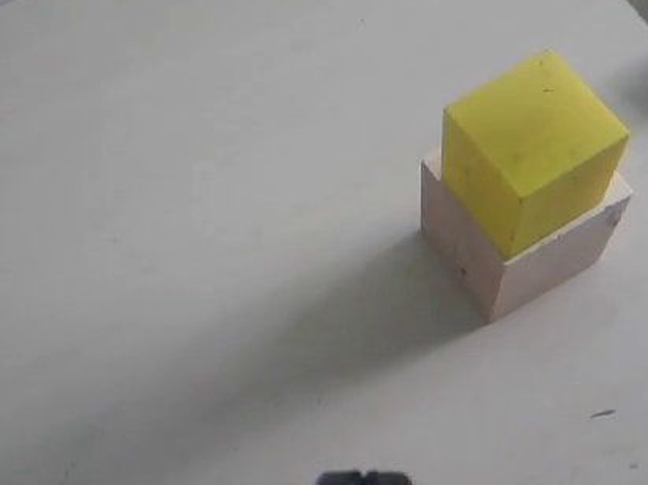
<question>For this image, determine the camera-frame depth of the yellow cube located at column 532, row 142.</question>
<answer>0.348 m</answer>
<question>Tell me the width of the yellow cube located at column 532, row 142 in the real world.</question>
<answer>0.080 m</answer>
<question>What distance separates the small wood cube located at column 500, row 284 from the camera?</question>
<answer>0.414 m</answer>
